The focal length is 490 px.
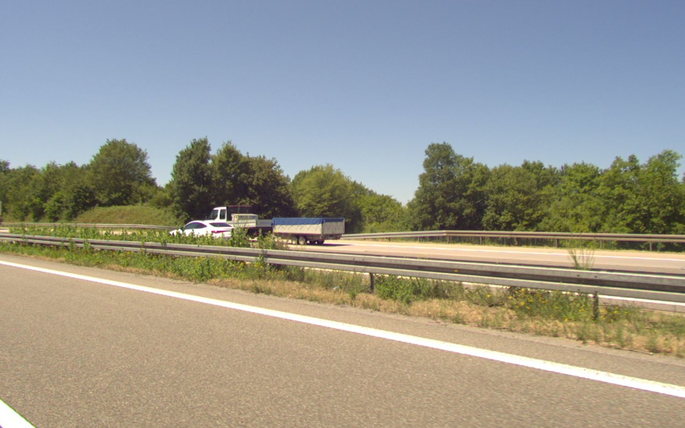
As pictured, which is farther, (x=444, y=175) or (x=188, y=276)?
(x=444, y=175)

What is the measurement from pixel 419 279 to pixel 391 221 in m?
61.7

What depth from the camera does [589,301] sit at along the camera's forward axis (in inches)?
270

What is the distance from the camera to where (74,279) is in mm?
11448

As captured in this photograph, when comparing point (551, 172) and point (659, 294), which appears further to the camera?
point (551, 172)

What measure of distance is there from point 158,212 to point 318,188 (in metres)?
22.6

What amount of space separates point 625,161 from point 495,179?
47.3 ft

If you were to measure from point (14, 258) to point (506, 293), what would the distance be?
18.8 meters

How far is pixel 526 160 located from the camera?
6801cm

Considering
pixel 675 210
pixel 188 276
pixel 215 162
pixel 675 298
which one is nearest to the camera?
pixel 675 298

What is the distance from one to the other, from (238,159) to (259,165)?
3.42m

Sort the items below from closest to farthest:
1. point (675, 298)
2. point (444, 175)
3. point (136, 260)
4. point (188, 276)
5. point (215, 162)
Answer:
1. point (675, 298)
2. point (188, 276)
3. point (136, 260)
4. point (444, 175)
5. point (215, 162)

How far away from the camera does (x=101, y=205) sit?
241ft

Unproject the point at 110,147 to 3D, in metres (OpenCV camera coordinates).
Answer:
(-36.14, -9.97, 74.96)

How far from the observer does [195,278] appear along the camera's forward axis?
11413mm

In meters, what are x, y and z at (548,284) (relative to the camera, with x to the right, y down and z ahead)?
(2.97, 0.99, 7.13)

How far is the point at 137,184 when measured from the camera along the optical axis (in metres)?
72.6

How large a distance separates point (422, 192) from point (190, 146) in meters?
32.3

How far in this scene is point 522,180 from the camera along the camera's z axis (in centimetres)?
6000

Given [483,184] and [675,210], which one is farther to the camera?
[483,184]

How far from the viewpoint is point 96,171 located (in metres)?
73.4

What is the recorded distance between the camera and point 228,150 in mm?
66030

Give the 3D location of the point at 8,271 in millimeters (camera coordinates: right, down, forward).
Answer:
(-9388, 1574, 13454)
